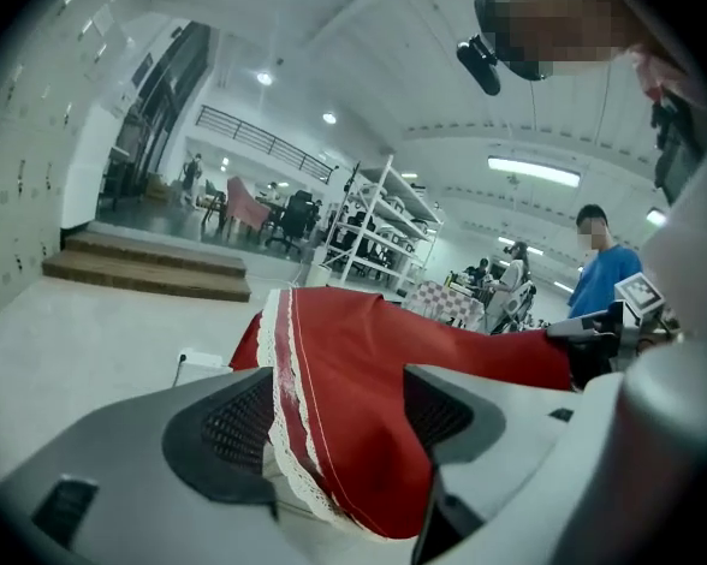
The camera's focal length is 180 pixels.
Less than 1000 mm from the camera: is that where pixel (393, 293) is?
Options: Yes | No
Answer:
No
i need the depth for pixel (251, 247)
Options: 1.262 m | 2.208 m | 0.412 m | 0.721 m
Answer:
2.208 m
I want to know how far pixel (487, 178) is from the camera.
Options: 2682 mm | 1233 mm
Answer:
2682 mm
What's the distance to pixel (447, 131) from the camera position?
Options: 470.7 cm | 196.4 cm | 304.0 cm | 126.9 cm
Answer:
196.4 cm
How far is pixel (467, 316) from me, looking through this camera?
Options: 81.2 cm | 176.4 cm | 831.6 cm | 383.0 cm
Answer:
176.4 cm
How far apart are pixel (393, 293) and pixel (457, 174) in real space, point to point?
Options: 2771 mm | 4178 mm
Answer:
2771 mm
